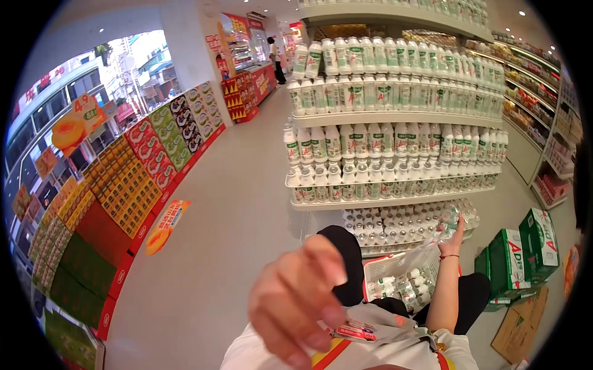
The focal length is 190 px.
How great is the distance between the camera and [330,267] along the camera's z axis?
0.333 feet

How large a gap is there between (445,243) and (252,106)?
3.294m

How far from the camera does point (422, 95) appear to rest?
432mm

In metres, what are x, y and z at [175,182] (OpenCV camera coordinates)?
(-1.459, -0.036, 1.942)

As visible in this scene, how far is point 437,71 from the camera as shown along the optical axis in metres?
0.383

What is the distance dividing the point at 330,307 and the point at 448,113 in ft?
2.287

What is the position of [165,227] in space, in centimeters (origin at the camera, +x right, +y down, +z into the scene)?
(-128.1, 40.3, 150.0)

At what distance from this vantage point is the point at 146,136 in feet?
4.827

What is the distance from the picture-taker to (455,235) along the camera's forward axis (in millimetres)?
370

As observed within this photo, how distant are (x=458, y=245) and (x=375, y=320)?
0.305 metres

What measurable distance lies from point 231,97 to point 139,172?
1848 millimetres

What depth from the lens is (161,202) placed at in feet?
5.593

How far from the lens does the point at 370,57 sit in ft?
1.379

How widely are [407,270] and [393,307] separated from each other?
0.472 m

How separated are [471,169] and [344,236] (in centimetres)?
62.5

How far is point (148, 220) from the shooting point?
149.6 cm

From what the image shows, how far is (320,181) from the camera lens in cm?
68.9

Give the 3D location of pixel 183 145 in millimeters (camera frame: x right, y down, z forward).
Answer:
(-1425, -499, 2030)
